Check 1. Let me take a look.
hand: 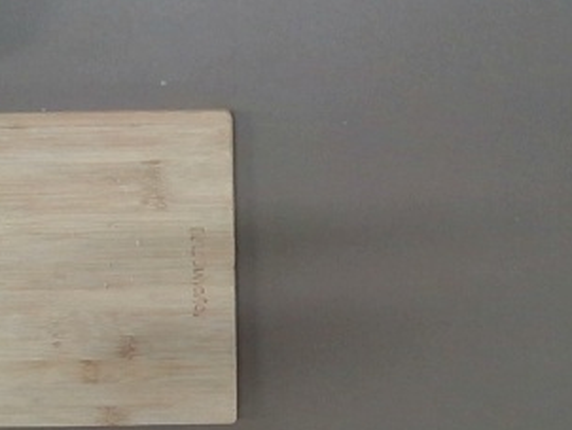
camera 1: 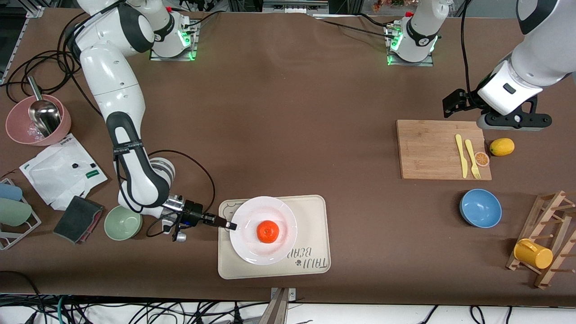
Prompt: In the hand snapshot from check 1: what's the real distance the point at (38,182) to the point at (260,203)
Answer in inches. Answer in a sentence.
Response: The real-world distance between the point at (38,182) and the point at (260,203) is approximately 6.3 in.

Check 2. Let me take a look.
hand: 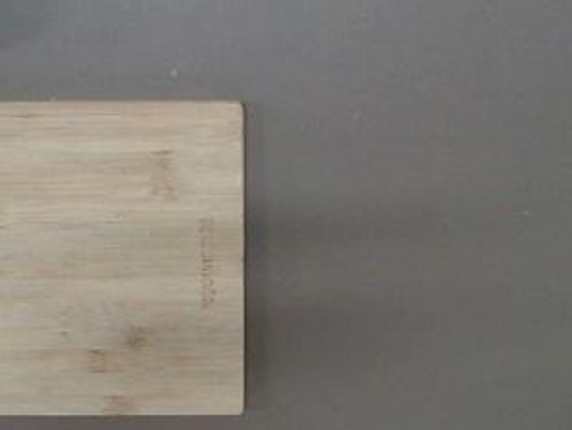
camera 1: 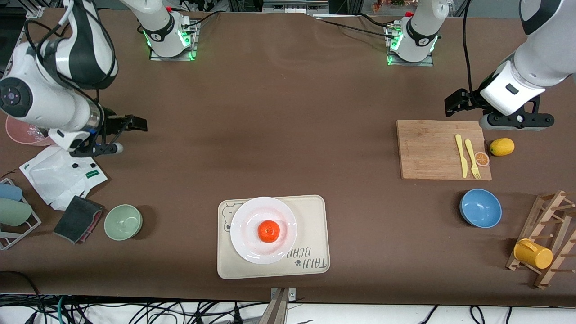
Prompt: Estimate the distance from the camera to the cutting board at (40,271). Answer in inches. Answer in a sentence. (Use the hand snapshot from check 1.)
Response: The distance between the lens and the cutting board at (40,271) is 20.6 in.

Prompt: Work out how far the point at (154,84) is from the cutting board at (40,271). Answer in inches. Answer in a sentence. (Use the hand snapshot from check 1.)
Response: Taking depth into account, the point at (154,84) and the cutting board at (40,271) are 6.3 in apart.

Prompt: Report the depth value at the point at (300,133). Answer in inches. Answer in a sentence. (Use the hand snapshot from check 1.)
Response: The point at (300,133) has a depth from the camera of 21.0 in.

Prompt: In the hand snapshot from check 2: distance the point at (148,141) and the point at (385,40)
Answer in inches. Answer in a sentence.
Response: The real-world distance between the point at (148,141) and the point at (385,40) is approximately 7.1 in.

